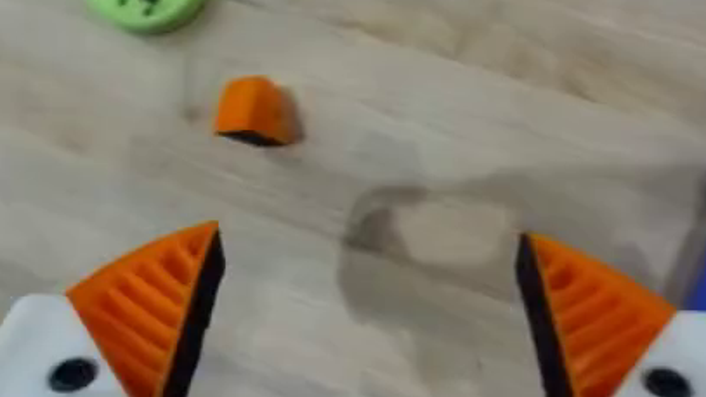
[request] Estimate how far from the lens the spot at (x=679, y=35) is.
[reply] 39.5 centimeters
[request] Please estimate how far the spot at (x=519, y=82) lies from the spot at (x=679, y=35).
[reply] 10.0 centimeters
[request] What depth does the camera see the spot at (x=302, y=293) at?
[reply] 42.3 centimeters
